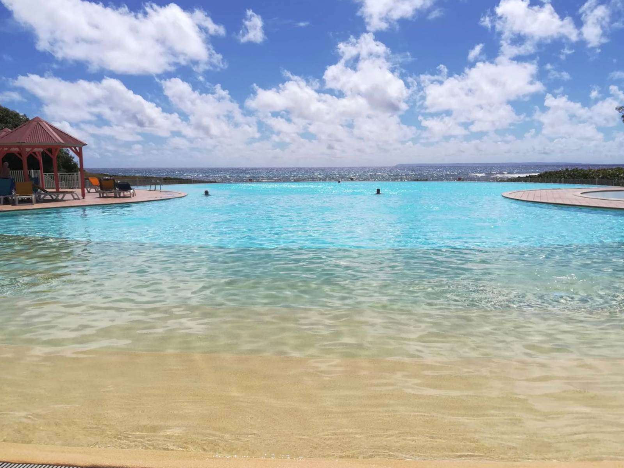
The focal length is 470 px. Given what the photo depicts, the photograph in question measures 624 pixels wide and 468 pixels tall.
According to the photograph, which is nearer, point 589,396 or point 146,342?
point 589,396

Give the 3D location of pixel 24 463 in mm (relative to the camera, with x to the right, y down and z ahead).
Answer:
(-1454, 1161, 2356)

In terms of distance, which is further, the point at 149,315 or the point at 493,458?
the point at 149,315

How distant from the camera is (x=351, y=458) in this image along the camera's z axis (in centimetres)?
282

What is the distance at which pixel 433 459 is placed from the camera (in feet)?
9.26

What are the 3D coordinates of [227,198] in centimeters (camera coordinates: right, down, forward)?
(-521, -217, 2861)

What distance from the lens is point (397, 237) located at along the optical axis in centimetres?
1276

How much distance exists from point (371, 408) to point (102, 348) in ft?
9.53

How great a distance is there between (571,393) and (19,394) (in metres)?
4.44

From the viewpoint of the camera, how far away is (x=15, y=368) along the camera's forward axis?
167 inches

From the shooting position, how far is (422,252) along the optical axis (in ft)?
33.9

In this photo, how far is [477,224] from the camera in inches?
617

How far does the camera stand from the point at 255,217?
17.9 m

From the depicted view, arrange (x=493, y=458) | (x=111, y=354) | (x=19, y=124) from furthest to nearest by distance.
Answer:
1. (x=19, y=124)
2. (x=111, y=354)
3. (x=493, y=458)

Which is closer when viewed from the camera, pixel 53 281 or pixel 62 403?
pixel 62 403

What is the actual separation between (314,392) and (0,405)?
2.37m

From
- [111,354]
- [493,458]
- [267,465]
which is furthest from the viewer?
[111,354]

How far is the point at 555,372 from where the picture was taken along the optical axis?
423 cm

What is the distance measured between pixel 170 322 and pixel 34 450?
319 cm

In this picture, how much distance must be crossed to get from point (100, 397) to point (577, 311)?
18.9 feet

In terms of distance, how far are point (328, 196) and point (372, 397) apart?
27.4m

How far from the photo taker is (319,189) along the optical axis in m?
40.8

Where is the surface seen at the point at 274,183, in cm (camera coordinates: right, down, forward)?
(-442, -601, 5494)
